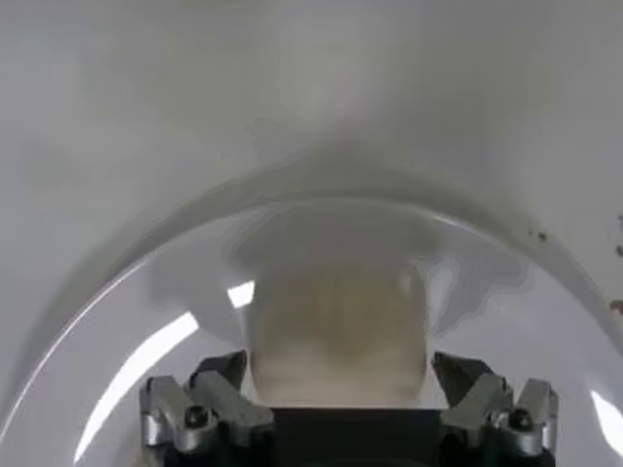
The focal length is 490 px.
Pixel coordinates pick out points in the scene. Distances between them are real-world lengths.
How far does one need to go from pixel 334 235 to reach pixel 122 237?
0.335 feet

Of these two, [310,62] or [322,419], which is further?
[310,62]

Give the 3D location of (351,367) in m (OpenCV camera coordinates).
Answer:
(0.019, 0.064, 0.233)

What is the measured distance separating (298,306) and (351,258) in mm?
34

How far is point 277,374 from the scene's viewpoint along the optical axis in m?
0.241

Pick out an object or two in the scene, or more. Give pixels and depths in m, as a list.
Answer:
- steamer-side baozi (336, 328): 0.232 m

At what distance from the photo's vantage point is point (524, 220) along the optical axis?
0.251 m

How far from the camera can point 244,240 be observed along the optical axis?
233 millimetres

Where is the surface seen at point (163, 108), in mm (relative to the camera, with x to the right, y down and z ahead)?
(-72, -61, 242)

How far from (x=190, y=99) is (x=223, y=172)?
0.131ft

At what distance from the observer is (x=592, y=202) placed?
0.255m

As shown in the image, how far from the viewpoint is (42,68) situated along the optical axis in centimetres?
24.0

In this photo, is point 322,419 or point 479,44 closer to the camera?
point 322,419

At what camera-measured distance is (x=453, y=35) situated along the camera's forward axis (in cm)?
25.6

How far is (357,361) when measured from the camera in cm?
23.7

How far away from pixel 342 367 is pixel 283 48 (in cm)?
16.0

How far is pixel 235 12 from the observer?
0.248 metres
